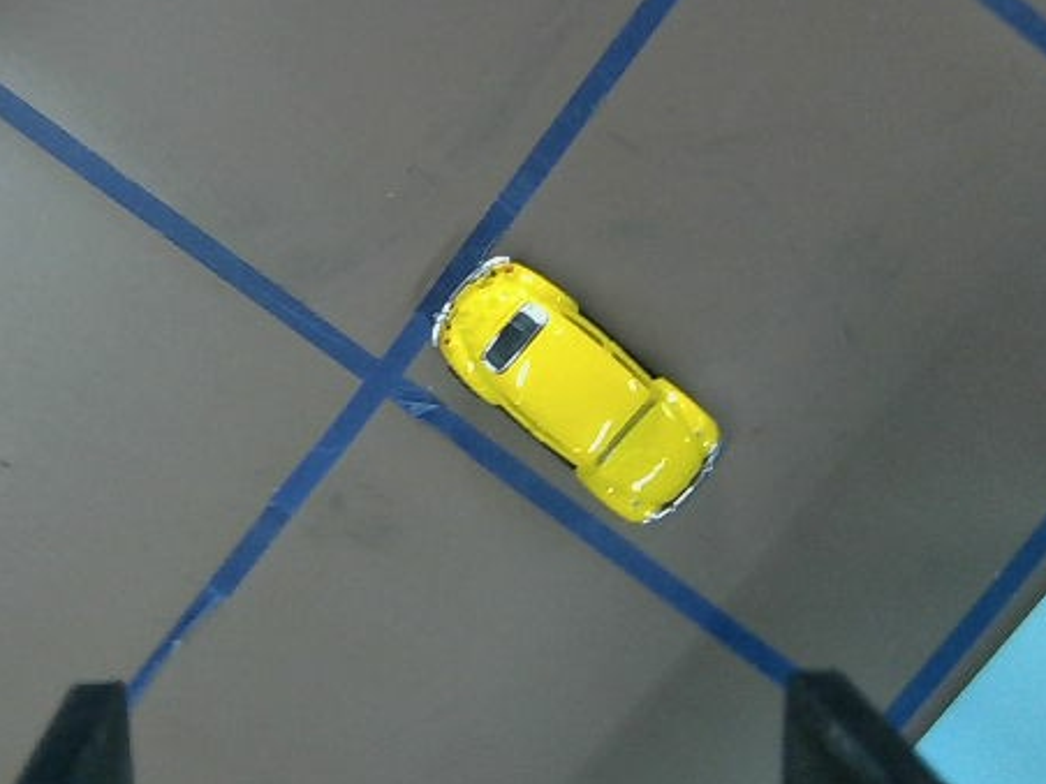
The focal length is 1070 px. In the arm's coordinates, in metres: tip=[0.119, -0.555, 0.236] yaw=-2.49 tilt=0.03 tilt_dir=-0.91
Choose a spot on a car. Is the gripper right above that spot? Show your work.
Car: pixel (639, 445)
Going straight down, the gripper lands at: (405, 428)
Gap right in the picture ≈ 0.081 m
Gap up in the picture ≈ -0.003 m
Picture right, in the arm's axes = (cos(yaw), sin(yaw)) = (cos(-2.49), sin(-2.49)) = (-0.795, -0.606)
Picture up, in the arm's axes = (-sin(yaw), cos(yaw)) = (0.606, -0.795)
Move = gap right × picture right + gap up × picture up = 0.081 × (-0.795, -0.606) + (-0.003) × (0.606, -0.795) = (-0.066, -0.047) m
Goal = tip + move = (0.119, -0.555) + (-0.066, -0.047) = (0.053, -0.602) m
Length of the move = √((-0.066)² + (-0.047)²) = 0.081 m
Lined up (within 0.02 m)? 0.081 ≥ 0.02, so no
